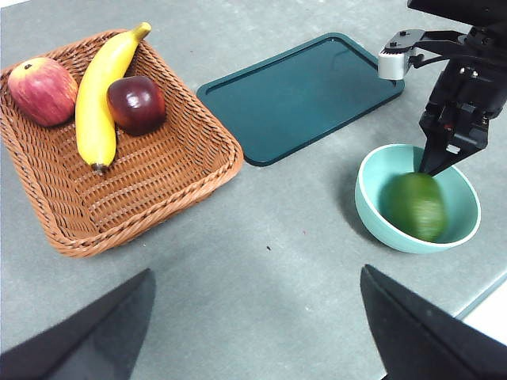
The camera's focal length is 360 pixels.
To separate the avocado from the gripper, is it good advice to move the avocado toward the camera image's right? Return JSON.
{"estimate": "yes"}
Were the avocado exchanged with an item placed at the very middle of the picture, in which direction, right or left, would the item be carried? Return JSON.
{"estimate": "right"}
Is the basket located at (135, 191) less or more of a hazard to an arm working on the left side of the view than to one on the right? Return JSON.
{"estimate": "more"}
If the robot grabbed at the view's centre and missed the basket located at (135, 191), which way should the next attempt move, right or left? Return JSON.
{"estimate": "left"}
